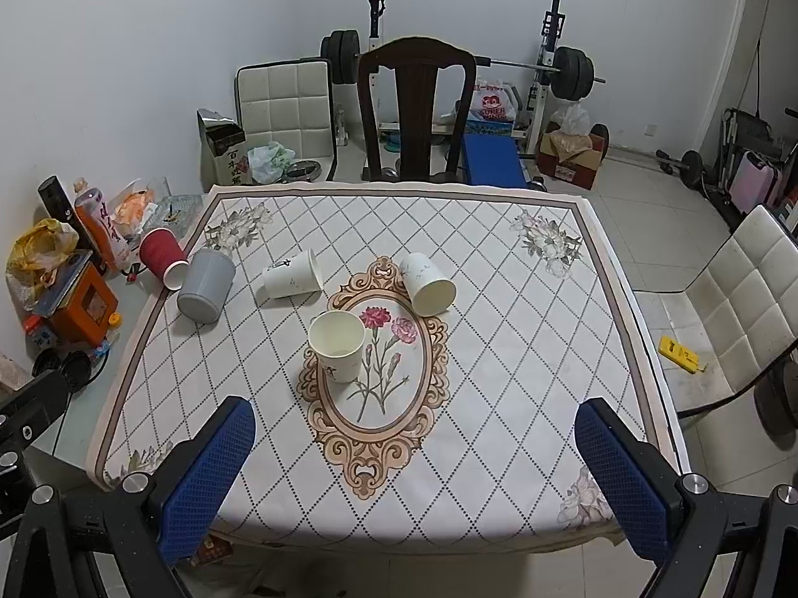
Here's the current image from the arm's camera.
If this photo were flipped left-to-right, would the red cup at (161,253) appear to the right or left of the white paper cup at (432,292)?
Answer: right
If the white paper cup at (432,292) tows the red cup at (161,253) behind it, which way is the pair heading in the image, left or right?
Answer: right
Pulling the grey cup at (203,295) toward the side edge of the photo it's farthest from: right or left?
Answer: right
